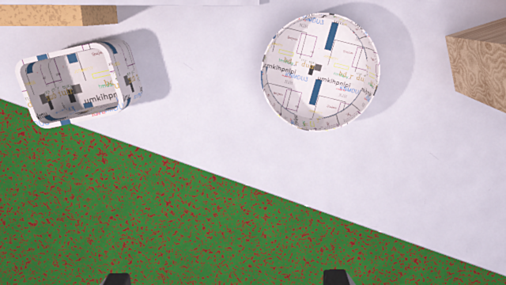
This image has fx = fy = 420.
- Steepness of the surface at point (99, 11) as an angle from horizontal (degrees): 90
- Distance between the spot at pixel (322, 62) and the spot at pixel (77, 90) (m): 0.264
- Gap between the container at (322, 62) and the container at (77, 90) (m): 0.131
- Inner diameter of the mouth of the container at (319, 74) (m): 0.109
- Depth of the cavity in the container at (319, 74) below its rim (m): 0.037
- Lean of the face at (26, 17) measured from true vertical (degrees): 90
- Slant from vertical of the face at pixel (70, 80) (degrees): 90
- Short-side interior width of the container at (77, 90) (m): 0.059
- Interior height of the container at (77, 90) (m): 0.055
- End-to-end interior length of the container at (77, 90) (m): 0.085
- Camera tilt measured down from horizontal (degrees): 72
